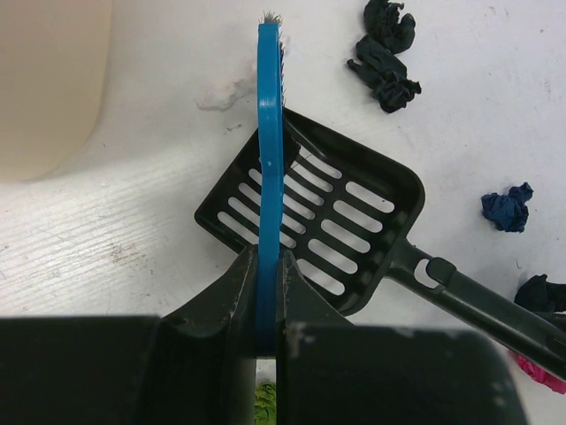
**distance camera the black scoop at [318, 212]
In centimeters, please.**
23.4

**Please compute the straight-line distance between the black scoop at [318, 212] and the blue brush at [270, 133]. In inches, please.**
4.2

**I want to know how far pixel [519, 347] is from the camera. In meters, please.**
0.177

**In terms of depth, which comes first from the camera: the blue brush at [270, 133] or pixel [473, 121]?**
blue brush at [270, 133]

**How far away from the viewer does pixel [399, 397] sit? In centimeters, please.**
3.1

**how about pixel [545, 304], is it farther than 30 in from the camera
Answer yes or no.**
No.

